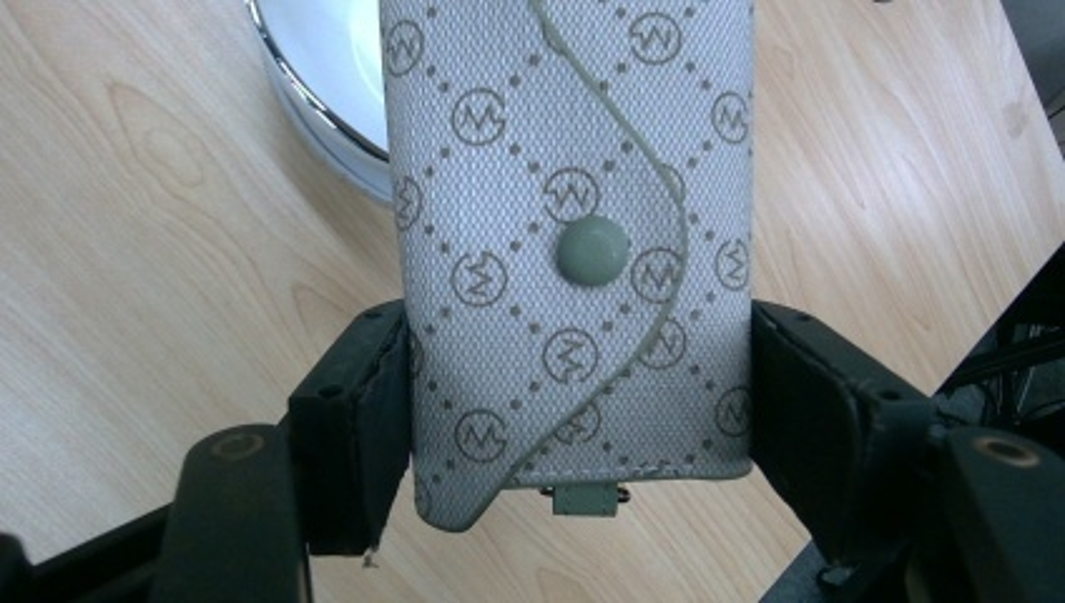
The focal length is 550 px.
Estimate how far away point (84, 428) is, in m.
0.201
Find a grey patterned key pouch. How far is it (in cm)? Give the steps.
Position in the image: (571, 104)
Edges: (403, 265), (747, 265)
Apparent span = 747 − 403 = 344 px
True span ≈ 5.2 cm
Distance from the camera = focal length × true span ÷ apparent span = 550 × 5.2 ÷ 344 = 8.3 cm
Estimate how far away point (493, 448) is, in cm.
8.5
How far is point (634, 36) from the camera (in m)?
0.078
